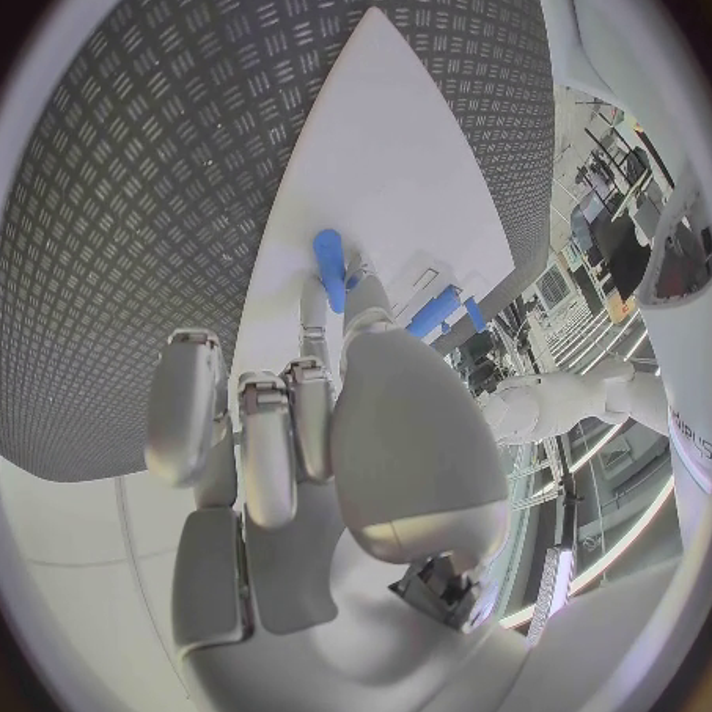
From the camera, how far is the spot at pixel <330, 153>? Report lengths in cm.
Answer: 7.0cm
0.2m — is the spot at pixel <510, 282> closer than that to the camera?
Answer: no
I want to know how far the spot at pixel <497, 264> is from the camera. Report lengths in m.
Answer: 0.250m
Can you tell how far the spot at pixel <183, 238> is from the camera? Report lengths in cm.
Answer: 6.8cm
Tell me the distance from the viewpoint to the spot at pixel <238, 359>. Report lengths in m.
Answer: 0.155m
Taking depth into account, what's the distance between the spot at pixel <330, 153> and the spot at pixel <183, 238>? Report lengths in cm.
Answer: 7.0cm
